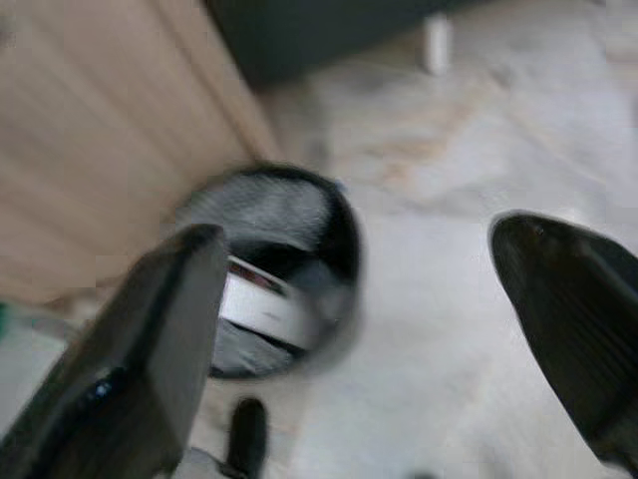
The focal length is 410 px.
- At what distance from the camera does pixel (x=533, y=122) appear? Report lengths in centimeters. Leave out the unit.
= 80.8
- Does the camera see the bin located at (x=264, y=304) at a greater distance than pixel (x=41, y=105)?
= Yes.
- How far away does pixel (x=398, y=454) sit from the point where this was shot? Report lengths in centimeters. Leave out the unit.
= 61.1
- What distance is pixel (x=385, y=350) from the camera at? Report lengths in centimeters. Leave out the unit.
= 67.8
